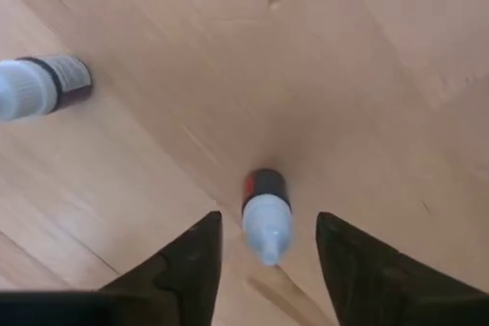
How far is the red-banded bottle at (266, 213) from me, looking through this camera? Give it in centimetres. 10.6
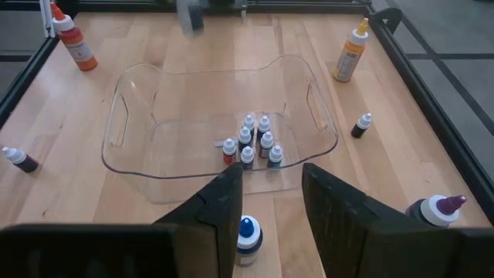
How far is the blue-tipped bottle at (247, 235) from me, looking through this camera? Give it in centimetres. 23.2
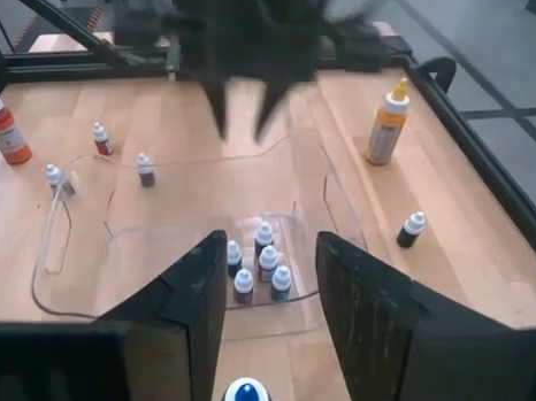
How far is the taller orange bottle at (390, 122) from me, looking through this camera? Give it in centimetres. 46.0
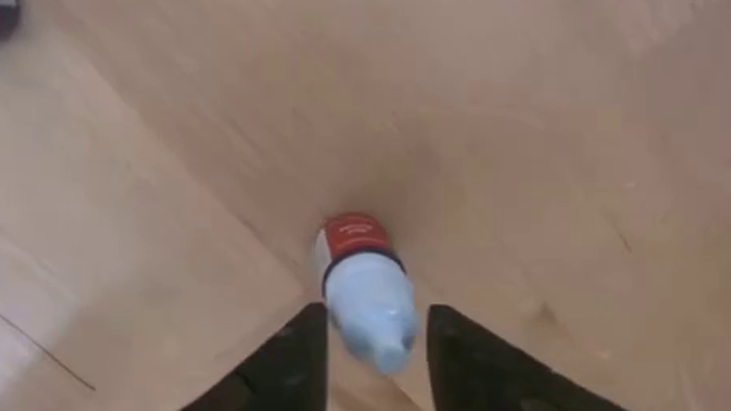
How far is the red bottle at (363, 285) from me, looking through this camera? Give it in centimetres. 10.2
